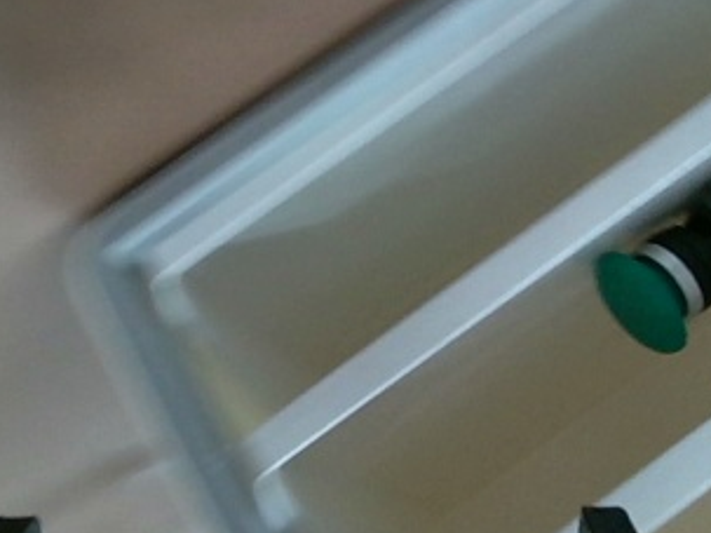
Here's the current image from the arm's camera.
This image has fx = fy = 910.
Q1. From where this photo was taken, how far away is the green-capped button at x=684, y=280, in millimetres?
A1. 289 mm

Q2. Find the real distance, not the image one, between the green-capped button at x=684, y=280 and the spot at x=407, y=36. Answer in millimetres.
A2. 118 mm

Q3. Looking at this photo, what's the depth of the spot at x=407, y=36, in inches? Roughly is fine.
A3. 11 in

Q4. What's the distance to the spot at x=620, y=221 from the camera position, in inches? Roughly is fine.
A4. 10 in

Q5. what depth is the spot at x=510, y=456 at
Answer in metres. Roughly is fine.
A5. 0.47 m

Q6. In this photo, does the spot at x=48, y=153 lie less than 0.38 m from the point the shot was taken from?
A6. yes

